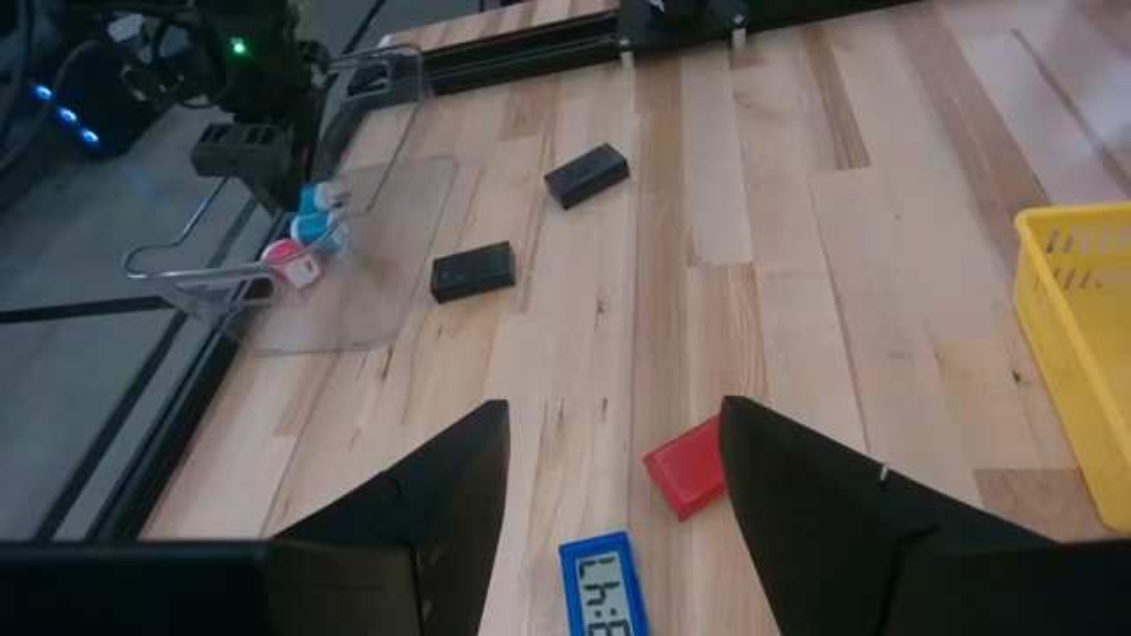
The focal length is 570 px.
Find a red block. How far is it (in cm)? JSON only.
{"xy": [684, 465], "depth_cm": 29.1}
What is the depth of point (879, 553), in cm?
6.1
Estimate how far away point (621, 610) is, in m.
0.262
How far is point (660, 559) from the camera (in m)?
0.283
